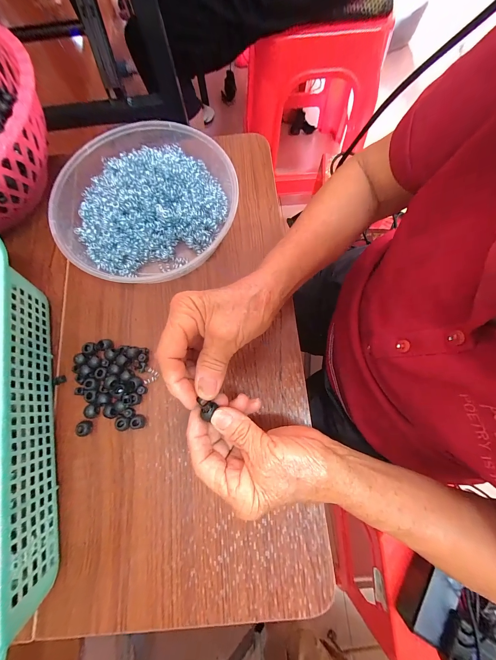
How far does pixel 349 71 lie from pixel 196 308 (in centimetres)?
81.2

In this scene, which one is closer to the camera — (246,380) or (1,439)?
(1,439)

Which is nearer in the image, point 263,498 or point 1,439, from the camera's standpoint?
point 263,498

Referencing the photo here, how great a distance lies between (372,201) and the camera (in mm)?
258

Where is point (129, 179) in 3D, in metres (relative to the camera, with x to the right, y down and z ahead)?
(-0.142, -0.180, 0.302)

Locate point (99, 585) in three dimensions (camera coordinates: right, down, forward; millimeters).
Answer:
(-149, 256, 251)

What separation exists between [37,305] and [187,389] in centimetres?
23.2

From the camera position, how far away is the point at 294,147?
1.154 meters

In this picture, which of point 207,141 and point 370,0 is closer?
point 207,141

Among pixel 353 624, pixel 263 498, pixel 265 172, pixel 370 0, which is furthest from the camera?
pixel 353 624

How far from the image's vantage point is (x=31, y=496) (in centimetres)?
22.6

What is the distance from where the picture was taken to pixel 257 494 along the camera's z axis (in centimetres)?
17.6

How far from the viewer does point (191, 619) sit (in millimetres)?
233

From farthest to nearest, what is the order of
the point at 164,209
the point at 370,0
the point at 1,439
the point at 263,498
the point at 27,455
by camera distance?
the point at 370,0 > the point at 164,209 > the point at 27,455 > the point at 1,439 > the point at 263,498

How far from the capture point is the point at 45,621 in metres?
0.243

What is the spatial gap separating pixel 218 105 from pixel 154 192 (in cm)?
136.3

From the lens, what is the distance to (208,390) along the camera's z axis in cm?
19.5

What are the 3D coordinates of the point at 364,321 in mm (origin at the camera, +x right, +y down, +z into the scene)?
(143, -10, 310)

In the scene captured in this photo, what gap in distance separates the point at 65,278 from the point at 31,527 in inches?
10.56

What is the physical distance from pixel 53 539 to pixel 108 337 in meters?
0.205

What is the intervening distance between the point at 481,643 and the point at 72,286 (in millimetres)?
755

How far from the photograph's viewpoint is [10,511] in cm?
20.0

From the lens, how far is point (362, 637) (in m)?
0.612
